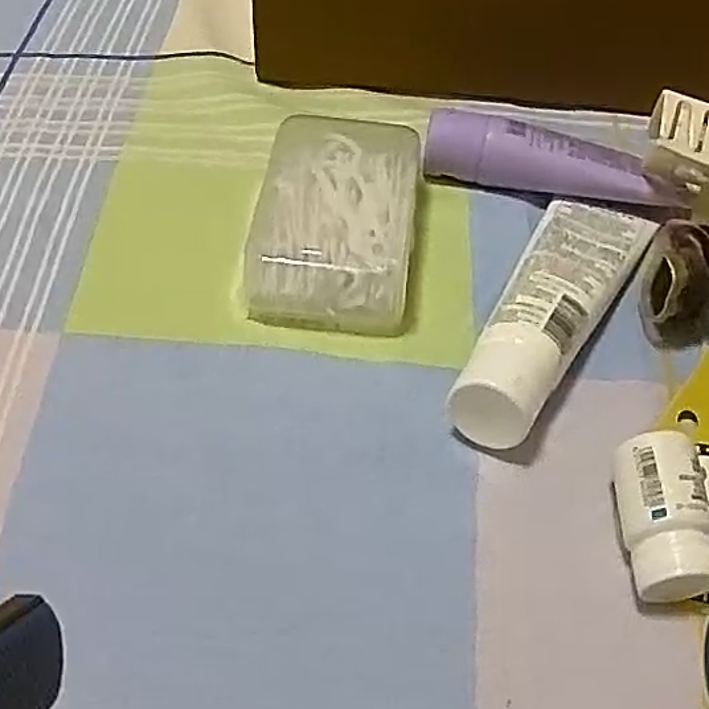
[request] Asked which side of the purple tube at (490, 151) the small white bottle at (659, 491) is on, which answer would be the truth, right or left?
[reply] right
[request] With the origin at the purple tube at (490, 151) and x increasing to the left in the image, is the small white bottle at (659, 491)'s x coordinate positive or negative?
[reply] negative
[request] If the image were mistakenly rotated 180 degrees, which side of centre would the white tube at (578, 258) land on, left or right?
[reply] left
